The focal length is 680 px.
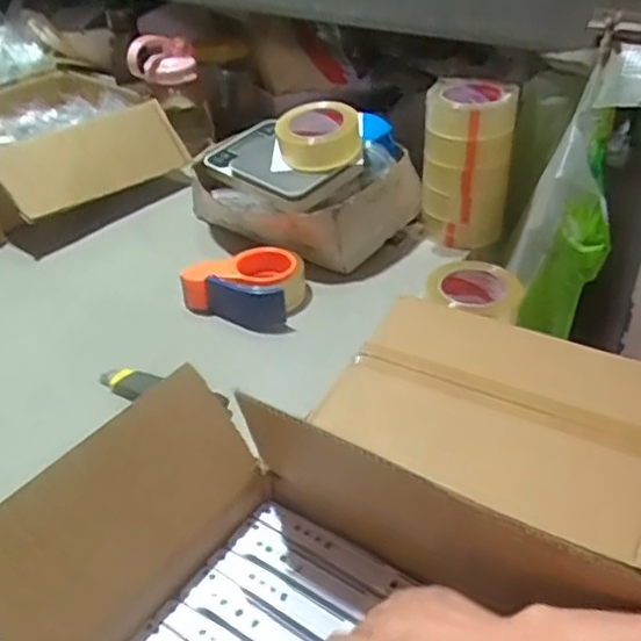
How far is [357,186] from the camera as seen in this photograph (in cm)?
94.7

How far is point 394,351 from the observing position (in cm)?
71.8

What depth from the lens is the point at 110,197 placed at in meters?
1.119

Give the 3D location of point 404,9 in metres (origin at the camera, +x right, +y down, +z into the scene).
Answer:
(0.113, -0.418, 0.919)

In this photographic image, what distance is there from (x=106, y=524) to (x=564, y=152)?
0.631 m

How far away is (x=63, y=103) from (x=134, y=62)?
0.804 feet

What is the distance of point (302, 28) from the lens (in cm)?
138.6

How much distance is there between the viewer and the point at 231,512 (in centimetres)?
56.6

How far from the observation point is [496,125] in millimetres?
848

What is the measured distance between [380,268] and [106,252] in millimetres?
407

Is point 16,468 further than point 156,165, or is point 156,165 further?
point 156,165

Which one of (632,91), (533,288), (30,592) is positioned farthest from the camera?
(533,288)

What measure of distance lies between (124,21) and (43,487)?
3.285 ft

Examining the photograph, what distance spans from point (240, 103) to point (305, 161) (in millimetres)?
537

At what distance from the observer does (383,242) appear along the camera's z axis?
953 mm

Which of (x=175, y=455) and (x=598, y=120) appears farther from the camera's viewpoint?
(x=598, y=120)

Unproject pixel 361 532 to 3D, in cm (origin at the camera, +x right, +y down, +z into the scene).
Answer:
(3.3, 17.1, 55.3)

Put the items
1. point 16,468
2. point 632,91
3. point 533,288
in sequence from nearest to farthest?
point 16,468 → point 632,91 → point 533,288

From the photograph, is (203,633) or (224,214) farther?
(224,214)

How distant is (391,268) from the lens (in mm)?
926

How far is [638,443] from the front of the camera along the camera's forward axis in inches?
24.07

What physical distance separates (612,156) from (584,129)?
0.249 metres

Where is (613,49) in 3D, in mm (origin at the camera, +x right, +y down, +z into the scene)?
(335, -310, 782)
